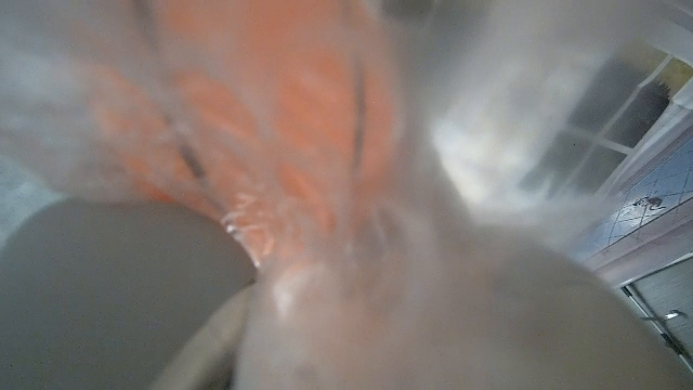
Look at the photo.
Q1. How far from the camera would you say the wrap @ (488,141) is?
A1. 0.418 meters

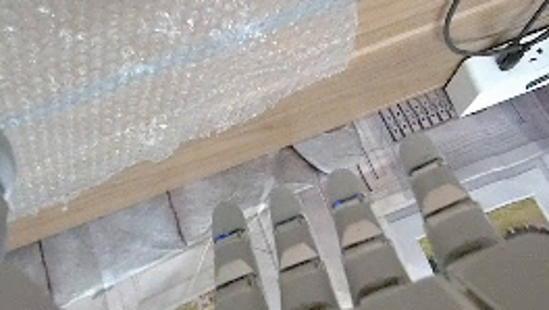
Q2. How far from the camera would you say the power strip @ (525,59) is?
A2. 0.559 meters

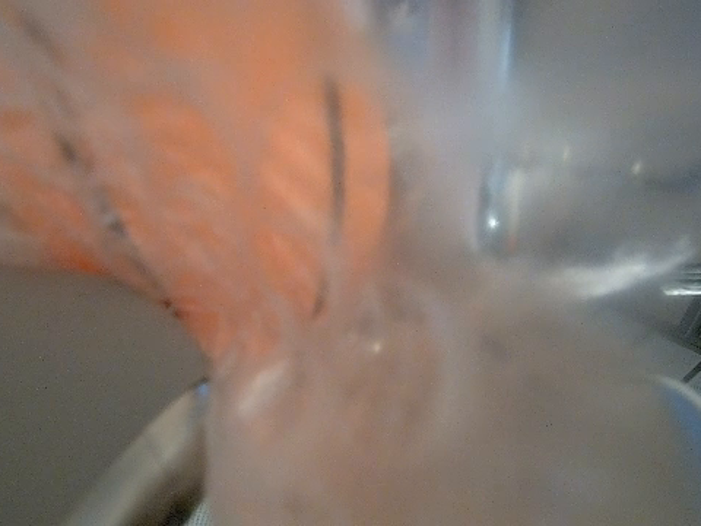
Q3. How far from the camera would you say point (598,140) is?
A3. 1.467 meters

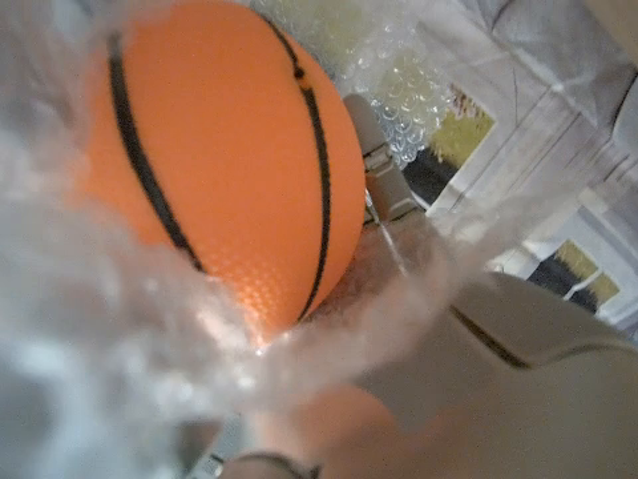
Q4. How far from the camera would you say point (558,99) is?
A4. 0.377 meters

